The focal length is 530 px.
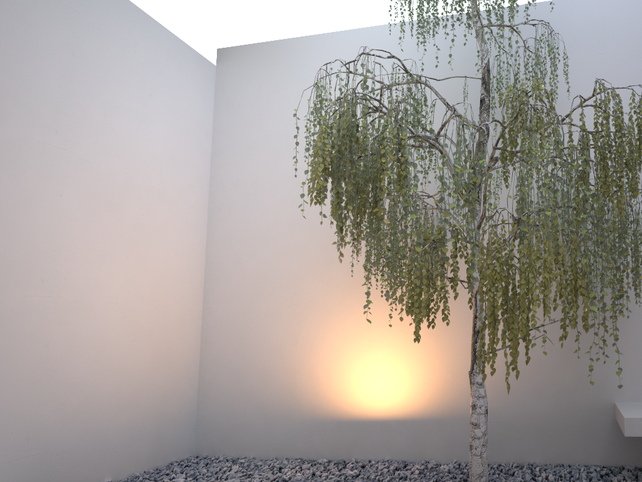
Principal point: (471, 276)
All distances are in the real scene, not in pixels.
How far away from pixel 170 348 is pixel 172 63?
7.09 ft

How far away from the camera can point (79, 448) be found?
3.18 m

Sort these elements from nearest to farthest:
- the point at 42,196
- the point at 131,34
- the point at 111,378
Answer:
1. the point at 42,196
2. the point at 111,378
3. the point at 131,34

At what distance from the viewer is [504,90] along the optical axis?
398 cm

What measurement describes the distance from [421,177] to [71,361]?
2512 mm

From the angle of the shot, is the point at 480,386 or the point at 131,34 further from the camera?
the point at 131,34

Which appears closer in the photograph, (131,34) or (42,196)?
(42,196)

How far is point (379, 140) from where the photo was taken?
246 centimetres

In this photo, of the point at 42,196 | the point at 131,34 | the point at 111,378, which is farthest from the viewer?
the point at 131,34

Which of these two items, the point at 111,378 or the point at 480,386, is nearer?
the point at 480,386

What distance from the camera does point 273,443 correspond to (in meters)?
4.01

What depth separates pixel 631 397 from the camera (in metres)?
3.55

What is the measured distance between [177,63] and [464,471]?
375 cm

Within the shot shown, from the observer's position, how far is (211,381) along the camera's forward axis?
418 centimetres

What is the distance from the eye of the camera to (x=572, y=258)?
8.34 ft

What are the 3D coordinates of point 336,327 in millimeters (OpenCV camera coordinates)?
(-1002, 385, 4019)

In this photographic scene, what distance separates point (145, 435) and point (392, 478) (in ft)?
5.96

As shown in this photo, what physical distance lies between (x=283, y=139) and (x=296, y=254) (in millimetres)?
968

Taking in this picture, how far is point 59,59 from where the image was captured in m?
3.12

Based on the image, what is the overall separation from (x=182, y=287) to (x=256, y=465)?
1480mm

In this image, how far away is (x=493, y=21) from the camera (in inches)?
160

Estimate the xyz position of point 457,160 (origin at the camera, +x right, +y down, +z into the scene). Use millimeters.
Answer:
(-65, -531, 2410)

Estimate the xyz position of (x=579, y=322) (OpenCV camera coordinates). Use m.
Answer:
(0.77, 0.32, 3.67)
